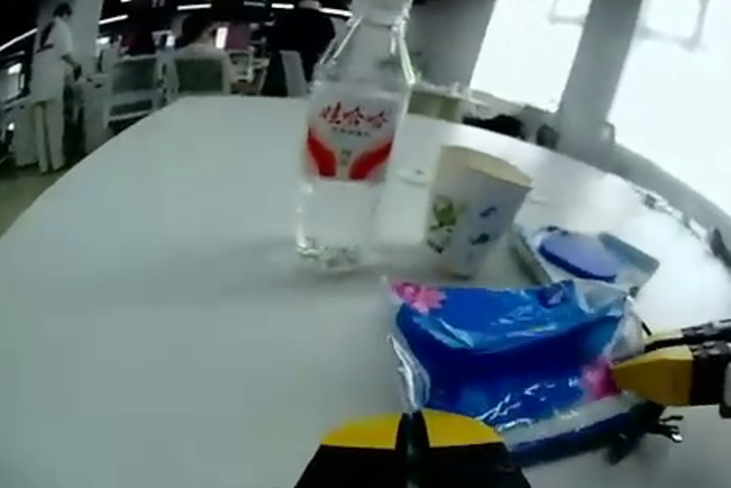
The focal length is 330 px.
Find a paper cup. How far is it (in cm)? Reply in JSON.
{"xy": [478, 191], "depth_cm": 19.8}
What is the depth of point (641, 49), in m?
1.743
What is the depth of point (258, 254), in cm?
21.0
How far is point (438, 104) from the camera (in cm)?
324.8
